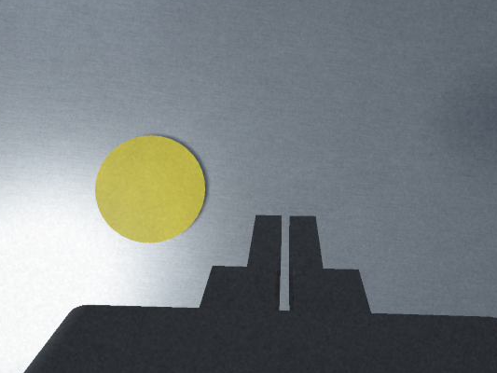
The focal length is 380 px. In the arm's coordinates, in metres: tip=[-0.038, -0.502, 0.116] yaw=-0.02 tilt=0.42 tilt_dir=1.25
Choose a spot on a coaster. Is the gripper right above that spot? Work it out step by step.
Coaster: pixel (150, 188)
Going straight down, the gripper lands at: (259, 203)
Offset right in the image ≈ -0.094 m
Offset up in the image ≈ 0.011 m
Image right, in the arm's axes = (cos(yaw), sin(yaw)) = (cos(-0.02), sin(-0.02)) = (1.000, -0.020)
Image up, in the arm's axes = (-sin(yaw), cos(yaw)) = (0.020, 1.000)
Move = offset right * image right + offset up * image up = -0.094 * (1.000, -0.020) + 0.011 * (0.020, 1.000) = (-0.094, 0.013) m
Target = tip + move = (-0.038, -0.502) + (-0.094, 0.013) = (-0.132, -0.489) m
Length of the move = sqrt((-0.094)^2 + 0.013^2) = 0.095 m
Lined up (within 0.02 m)? 0.095 >= 0.02, so no
